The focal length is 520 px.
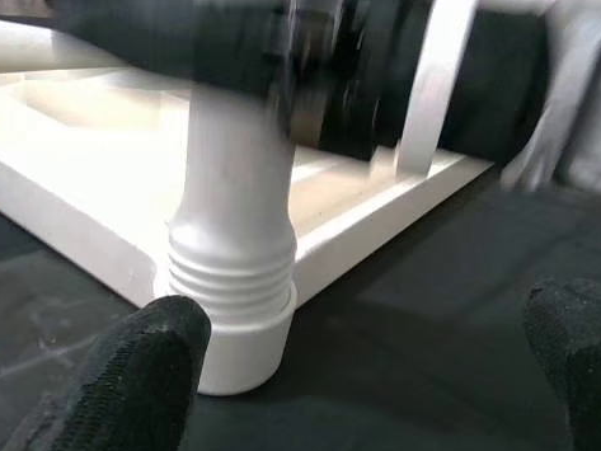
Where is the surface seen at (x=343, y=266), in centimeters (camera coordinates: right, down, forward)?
(2.5, 2.3, 28.8)

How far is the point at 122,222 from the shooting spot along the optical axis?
0.24m

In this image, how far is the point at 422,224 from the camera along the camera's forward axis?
1.240 ft

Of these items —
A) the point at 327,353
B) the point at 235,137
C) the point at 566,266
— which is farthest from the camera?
the point at 566,266

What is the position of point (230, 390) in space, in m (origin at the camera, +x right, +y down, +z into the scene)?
(-0.028, 0.067, 0.207)

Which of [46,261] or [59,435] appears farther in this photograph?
[46,261]

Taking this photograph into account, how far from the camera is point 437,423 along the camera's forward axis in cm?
21.8

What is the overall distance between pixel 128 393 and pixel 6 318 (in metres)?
0.20

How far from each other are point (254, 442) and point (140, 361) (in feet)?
0.43

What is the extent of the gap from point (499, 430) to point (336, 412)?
0.08 meters

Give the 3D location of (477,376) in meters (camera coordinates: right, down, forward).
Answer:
(0.088, 0.075, 0.247)

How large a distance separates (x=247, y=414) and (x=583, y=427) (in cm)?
14.9

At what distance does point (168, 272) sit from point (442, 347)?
14.5 cm

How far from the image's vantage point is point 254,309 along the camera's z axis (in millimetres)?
199

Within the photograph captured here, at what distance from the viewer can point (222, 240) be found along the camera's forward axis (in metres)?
0.18

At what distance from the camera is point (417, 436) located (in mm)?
210

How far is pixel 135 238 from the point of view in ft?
0.75

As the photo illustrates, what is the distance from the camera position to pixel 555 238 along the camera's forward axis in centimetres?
40.6

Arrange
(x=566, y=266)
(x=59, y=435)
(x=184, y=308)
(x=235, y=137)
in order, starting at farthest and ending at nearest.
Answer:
(x=566, y=266) > (x=235, y=137) > (x=184, y=308) > (x=59, y=435)

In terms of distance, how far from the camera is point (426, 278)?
314mm

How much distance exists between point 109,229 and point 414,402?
159mm

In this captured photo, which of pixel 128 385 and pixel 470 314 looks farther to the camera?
pixel 470 314

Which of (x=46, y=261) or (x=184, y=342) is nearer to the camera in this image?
(x=184, y=342)
